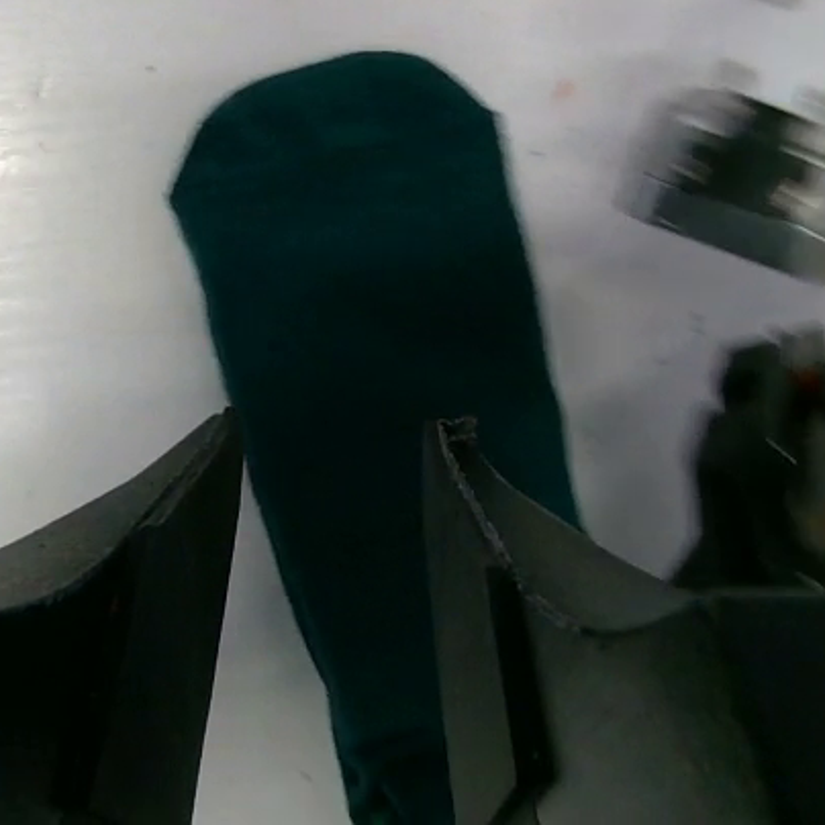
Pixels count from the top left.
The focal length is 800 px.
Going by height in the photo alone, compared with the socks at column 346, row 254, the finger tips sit lower.
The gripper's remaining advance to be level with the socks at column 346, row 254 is 6 centimeters.
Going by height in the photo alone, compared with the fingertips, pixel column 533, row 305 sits higher.
